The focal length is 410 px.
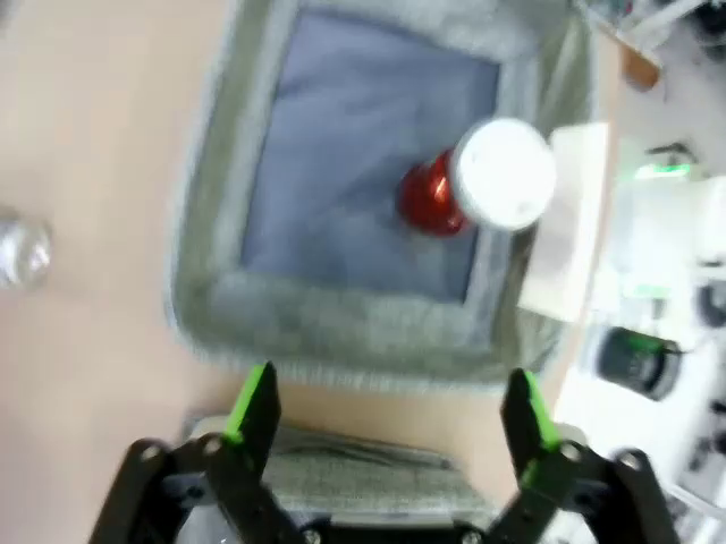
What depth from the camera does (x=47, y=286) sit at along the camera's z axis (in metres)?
0.254

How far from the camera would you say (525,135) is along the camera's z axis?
0.546 feet

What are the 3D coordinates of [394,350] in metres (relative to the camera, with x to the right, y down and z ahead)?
(0.020, 0.046, 0.258)

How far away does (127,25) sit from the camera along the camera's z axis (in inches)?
9.84

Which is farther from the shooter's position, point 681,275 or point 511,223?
point 681,275

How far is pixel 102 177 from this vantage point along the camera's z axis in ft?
0.844

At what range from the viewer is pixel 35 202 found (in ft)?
0.814

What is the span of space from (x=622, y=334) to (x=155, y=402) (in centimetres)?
53.9

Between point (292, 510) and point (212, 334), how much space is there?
0.100 m

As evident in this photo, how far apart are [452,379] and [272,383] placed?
0.387 feet

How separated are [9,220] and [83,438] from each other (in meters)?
0.185

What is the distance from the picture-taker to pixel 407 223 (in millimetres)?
287

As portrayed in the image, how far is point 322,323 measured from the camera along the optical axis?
25.3 centimetres

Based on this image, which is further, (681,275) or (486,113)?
(681,275)

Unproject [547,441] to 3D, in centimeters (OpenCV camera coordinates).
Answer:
(5.0, 4.4, 9.7)

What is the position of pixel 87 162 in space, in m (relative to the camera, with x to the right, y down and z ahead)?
(-0.208, -0.087, 0.254)

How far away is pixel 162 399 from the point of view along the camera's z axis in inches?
10.82

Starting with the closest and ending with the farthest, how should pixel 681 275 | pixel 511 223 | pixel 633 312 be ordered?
1. pixel 511 223
2. pixel 681 275
3. pixel 633 312

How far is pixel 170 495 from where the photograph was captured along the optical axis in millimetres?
85

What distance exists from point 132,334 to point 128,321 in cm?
1.0

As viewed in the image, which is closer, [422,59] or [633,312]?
[422,59]

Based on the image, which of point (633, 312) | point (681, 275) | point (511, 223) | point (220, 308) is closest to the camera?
point (511, 223)

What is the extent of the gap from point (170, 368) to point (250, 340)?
0.350ft
